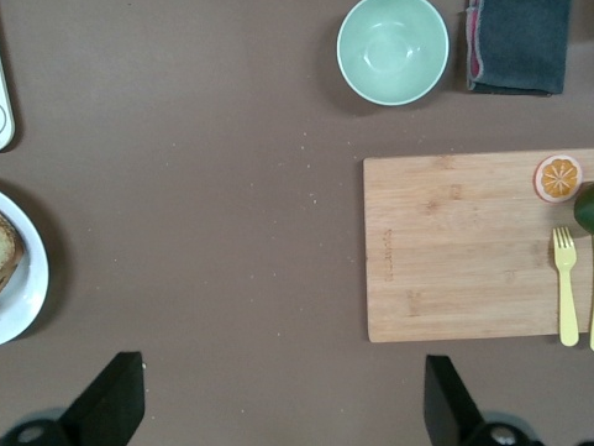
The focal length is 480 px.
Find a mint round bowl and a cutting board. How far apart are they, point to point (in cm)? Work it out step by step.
Mint round bowl: at (393, 41), depth: about 54.3 cm
Cutting board: at (458, 226), depth: about 58.7 cm
Gap in the image plane: about 23.1 cm
Depth gap = 58.7 - 54.3 = 4.4 cm
Total distance = sqrt(gap in the image plane^2 + depth gap^2) = sqrt(23.1^2 + 4.4^2) = 23.5 cm
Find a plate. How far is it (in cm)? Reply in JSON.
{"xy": [16, 307], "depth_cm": 60.5}
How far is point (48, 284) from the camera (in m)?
0.622
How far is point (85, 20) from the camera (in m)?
0.560
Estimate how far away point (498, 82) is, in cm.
53.1
